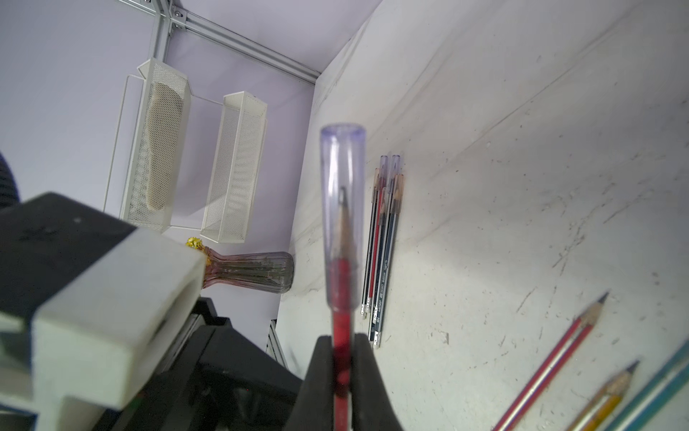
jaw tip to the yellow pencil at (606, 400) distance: 148 millimetres.
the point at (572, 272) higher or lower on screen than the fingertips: Higher.
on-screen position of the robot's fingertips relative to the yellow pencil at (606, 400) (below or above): Above.
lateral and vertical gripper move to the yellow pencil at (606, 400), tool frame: 138 millimetres to the right, 51 millimetres down.
